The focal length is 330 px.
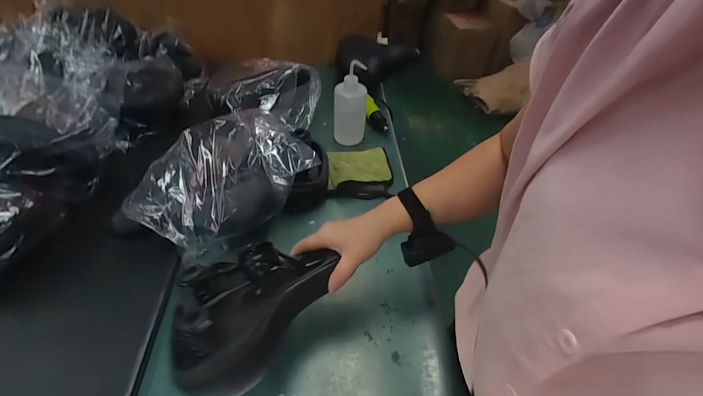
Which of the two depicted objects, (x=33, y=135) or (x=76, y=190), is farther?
(x=76, y=190)

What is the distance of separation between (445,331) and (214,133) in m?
0.504

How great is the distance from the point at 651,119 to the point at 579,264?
8.5cm

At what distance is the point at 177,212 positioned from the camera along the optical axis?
49.1 centimetres

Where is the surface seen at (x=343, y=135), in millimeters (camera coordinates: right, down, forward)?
(-20, -153, 792)

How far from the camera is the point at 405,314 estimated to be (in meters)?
0.530

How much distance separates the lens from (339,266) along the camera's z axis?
1.375 feet

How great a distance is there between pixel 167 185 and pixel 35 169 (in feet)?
0.820

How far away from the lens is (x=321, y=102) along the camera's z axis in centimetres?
94.4

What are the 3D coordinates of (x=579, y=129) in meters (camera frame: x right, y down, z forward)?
(0.138, -0.042, 0.197)

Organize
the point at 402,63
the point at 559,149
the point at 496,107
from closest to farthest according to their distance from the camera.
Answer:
the point at 559,149
the point at 402,63
the point at 496,107

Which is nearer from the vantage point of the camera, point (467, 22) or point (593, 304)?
point (593, 304)

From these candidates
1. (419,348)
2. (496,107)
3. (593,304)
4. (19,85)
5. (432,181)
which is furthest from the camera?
(496,107)

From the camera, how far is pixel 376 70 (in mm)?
973

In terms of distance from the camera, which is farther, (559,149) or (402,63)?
(402,63)

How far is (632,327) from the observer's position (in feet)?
0.505

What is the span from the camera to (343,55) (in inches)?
35.33

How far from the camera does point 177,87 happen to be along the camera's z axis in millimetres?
816

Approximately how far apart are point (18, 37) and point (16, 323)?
1.951 feet

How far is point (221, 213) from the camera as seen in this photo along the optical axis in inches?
20.48

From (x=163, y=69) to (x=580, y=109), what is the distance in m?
0.860

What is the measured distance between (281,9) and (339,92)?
0.380 meters

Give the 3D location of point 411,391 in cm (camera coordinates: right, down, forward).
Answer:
(8.3, 27.0, 45.3)
